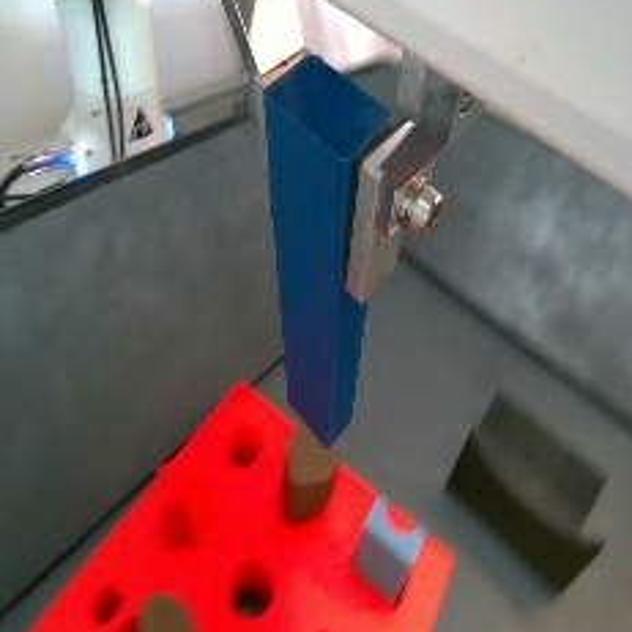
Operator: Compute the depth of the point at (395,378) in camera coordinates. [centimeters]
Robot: That's 52.7 centimeters.
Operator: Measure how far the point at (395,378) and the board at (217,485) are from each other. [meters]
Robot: I'd say 0.249 meters.
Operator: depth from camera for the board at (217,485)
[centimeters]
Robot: I'd say 36.3 centimeters.
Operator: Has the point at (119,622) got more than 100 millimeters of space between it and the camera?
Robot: Yes.
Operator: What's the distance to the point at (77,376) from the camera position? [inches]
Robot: It's 14.6 inches away.
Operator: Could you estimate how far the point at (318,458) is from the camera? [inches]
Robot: Somewhere near 13.1 inches.
